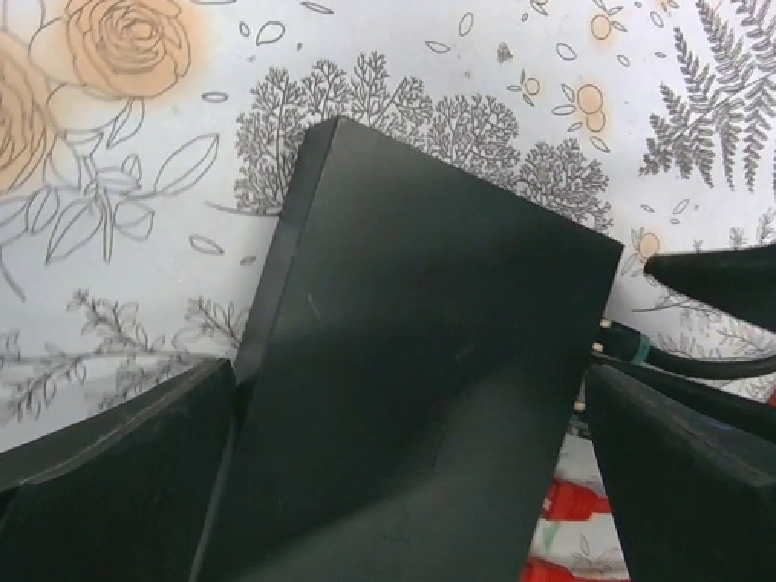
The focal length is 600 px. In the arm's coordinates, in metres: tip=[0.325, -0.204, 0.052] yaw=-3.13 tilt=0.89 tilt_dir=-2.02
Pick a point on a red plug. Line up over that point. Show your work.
Red plug: at (570, 500)
Where the gripper would land: (395, 372)
Gap right in the image ≈ 0.070 m
Gap up in the image ≈ -0.052 m
Image right, in the arm's axes = (cos(yaw), sin(yaw)) = (cos(-3.13), sin(-3.13)) = (-1.000, -0.012)
Image up, in the arm's axes = (-sin(yaw), cos(yaw)) = (0.012, -1.000)
Move = gap right × image right + gap up × image up = 0.070 × (-1.000, -0.012) + (-0.052) × (0.012, -1.000) = (-0.071, 0.051) m
New position = tip + move = (0.325, -0.204) + (-0.071, 0.051) = (0.254, -0.153) m
Distance to move = √((-0.071)² + 0.051²) = 0.087 m
Already lined up (within 0.02 m)? 0.087 ≥ 0.02, so no
